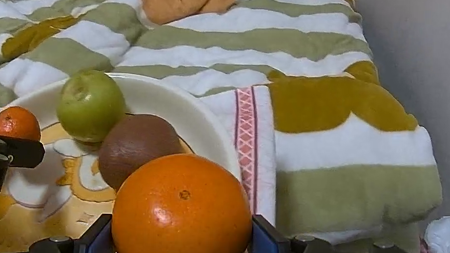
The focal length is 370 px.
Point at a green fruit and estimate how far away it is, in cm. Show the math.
Location: (91, 104)
Opposite edges: (66, 132), (111, 78)
Size in pixels = √((111 − 66)² + (132 − 78)²) = 70 px
Physical size ≈ 5.0 cm
Depth = focal length × physical size ÷ size in pixels = 370 × 5.0 ÷ 70 = 26.4 cm
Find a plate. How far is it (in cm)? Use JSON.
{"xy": [75, 197], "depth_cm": 24.5}
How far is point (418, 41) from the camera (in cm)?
68.0
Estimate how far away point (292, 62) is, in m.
0.629
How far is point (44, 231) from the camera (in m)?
0.226
